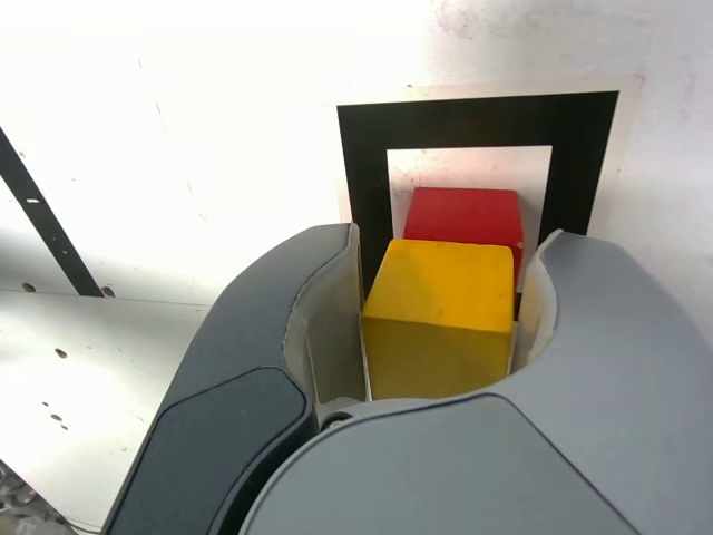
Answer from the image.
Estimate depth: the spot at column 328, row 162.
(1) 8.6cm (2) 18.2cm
2
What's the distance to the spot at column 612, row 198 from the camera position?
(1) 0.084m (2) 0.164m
2
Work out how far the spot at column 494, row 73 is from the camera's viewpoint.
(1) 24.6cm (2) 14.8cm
2
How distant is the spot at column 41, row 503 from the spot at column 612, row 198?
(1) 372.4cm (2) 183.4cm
1
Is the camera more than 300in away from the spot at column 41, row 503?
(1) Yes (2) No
2
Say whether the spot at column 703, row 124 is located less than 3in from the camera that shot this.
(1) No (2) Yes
1
